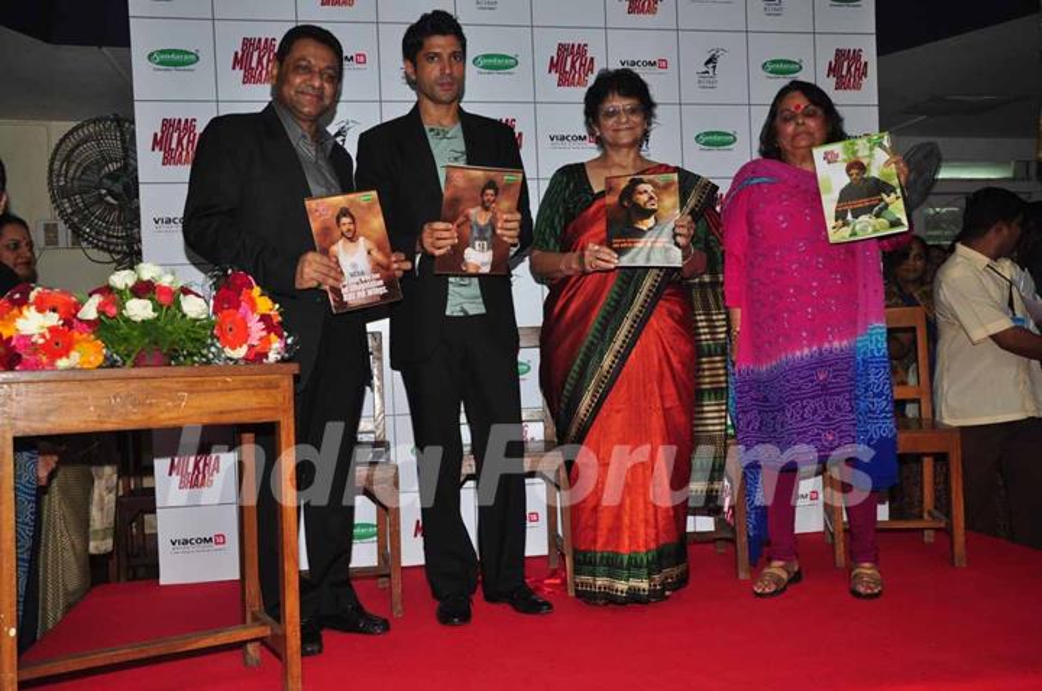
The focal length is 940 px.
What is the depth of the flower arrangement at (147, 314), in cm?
214.8
